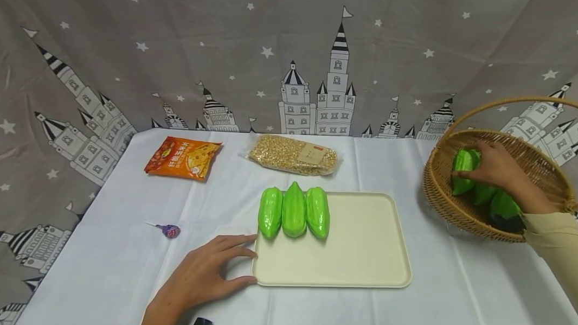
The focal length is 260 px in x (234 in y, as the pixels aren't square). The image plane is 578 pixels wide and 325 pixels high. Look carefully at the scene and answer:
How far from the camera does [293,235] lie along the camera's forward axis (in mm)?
514

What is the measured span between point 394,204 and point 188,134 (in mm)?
564

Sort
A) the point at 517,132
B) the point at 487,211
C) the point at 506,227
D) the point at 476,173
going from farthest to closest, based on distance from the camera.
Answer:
the point at 517,132
the point at 487,211
the point at 476,173
the point at 506,227

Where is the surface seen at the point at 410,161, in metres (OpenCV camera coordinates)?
(0.316, -0.004, 0.665)

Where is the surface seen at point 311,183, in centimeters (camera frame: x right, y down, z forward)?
(5.4, 5.6, 61.9)

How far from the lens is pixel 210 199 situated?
0.597 meters

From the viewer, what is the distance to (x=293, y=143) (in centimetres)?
65.8

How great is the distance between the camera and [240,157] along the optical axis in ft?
2.193

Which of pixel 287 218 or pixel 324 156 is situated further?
pixel 324 156

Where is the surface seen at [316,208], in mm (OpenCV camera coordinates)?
(55, 103, 531)

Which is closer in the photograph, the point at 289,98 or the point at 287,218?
the point at 287,218

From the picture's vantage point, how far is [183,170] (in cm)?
62.1

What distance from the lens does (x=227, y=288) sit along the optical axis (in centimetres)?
45.3

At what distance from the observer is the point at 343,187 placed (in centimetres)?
61.7

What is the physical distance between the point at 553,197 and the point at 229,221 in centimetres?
66.3

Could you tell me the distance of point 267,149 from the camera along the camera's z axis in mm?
655

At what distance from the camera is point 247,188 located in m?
0.614

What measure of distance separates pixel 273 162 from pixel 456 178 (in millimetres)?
423

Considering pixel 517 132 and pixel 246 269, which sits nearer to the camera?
pixel 246 269

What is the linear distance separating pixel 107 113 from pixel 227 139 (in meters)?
0.271

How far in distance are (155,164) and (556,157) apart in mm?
900

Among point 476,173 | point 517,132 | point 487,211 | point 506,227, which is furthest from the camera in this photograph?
point 517,132

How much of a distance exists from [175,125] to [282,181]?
35.4 cm
